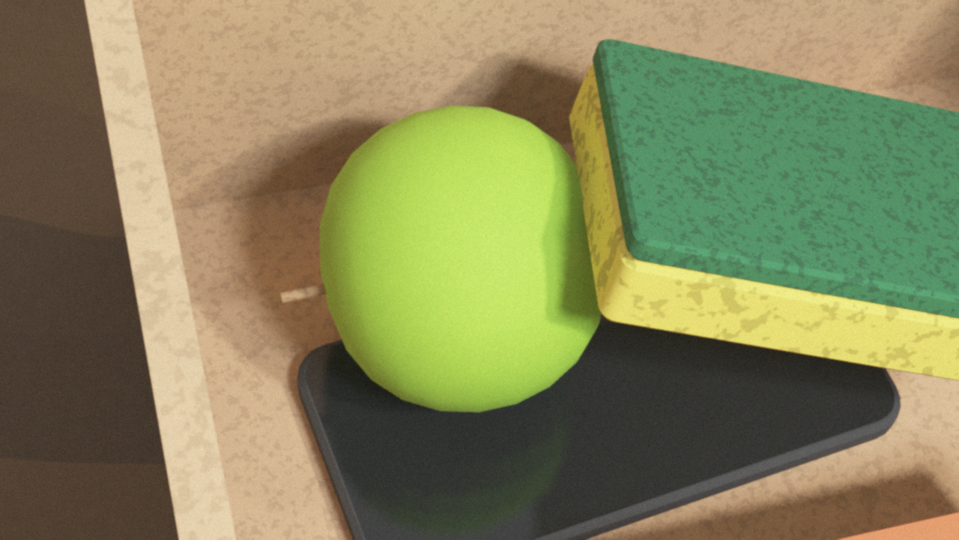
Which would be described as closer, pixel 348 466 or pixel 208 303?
pixel 348 466

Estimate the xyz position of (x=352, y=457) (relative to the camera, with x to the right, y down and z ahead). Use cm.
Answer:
(-3.0, 4.5, 40.3)

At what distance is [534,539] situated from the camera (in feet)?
1.296

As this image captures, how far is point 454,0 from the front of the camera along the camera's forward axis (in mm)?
402

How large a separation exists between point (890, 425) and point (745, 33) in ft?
0.358

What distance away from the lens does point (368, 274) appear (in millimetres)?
364

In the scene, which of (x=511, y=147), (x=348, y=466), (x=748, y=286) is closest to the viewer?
(x=748, y=286)

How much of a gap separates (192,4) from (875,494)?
0.666 feet

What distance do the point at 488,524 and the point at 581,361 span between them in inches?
1.99

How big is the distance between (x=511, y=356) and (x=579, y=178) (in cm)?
4.4

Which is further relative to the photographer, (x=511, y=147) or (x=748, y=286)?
(x=511, y=147)

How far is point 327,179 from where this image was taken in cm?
45.2

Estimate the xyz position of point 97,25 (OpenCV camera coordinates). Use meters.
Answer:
(-0.060, -0.039, 0.265)

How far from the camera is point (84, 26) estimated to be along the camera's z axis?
18.93 inches

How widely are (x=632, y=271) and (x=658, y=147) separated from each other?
34 millimetres

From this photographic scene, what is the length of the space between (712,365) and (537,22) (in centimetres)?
9.6

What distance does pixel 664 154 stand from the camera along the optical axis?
1.170 ft

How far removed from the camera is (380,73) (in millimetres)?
419

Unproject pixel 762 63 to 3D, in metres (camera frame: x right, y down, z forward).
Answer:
(0.077, -0.056, 0.458)

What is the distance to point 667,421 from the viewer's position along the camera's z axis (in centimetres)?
41.4

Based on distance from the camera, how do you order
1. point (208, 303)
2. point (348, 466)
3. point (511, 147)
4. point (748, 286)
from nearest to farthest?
point (748, 286)
point (511, 147)
point (348, 466)
point (208, 303)

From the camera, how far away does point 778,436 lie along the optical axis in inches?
16.28

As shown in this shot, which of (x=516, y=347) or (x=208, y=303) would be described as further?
(x=208, y=303)
